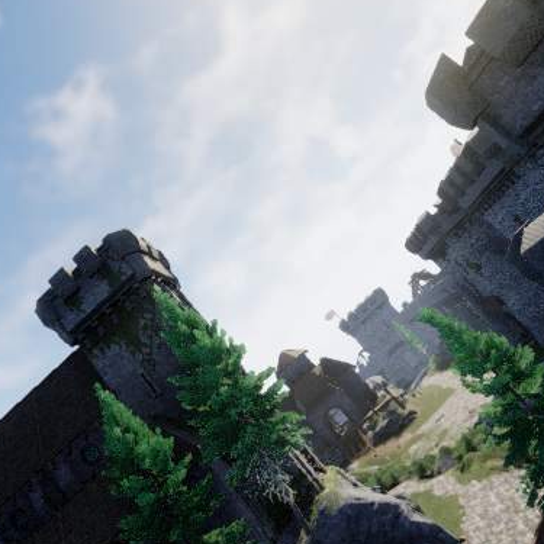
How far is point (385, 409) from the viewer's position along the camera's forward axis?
208 feet

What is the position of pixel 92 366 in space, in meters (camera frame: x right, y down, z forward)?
(-12.27, 6.36, 30.61)

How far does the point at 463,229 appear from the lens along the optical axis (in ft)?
165

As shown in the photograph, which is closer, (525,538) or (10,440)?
(525,538)

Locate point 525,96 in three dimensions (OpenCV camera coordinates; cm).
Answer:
(740, -519, 1423)

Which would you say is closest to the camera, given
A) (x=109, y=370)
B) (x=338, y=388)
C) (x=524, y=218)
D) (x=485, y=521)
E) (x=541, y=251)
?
(x=541, y=251)

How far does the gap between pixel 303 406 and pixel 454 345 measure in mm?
45300

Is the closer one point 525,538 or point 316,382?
point 525,538

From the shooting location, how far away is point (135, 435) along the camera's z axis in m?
21.9

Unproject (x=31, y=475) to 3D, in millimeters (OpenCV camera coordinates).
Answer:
(-14903, 12470, 27700)

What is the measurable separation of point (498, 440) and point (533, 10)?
16.4 m

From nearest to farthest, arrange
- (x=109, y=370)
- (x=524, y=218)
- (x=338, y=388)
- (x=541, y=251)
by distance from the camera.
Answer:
1. (x=541, y=251)
2. (x=109, y=370)
3. (x=524, y=218)
4. (x=338, y=388)

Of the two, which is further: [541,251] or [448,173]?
[448,173]

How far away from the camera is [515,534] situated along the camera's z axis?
2217cm

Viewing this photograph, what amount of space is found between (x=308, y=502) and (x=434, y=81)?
21.8m

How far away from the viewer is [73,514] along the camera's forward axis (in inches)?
1004

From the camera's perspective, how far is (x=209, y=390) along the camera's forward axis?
22183mm

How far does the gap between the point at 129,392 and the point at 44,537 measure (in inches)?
352

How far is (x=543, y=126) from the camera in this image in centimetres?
1440

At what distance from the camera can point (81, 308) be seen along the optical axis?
29.0 m

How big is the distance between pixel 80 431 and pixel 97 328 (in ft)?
20.6

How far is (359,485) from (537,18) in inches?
1094

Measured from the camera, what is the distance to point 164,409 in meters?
27.8
